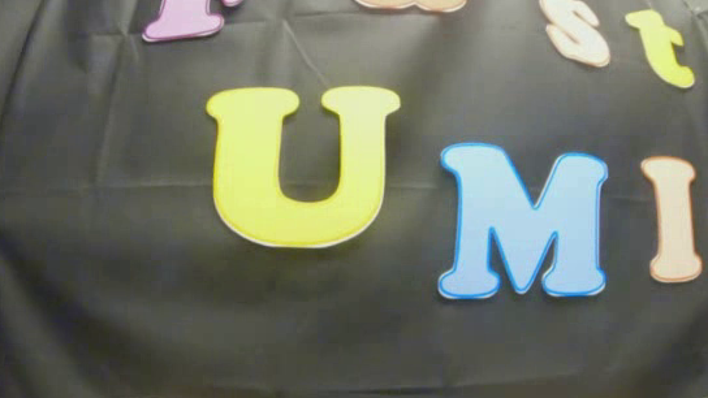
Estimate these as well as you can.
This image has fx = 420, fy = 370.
1. Find the depth of the spot at pixel (225, 164).
(A) 50.2 centimetres
(B) 73.3 centimetres
(C) 106.9 centimetres
(D) 34.4 centimetres
B
2. how far away is the spot at pixel (556, 233) from the camera in this shot
(A) 76.7 centimetres
(B) 34.9 centimetres
A
3. Identify the one closer to the camera: the spot at pixel (553, 34) or the spot at pixel (392, 333).
(A) the spot at pixel (392, 333)
(B) the spot at pixel (553, 34)
A
4. Between the spot at pixel (556, 233) and the spot at pixel (225, 164), what's the distance?
(A) 65.6 centimetres
(B) 107.4 centimetres
A
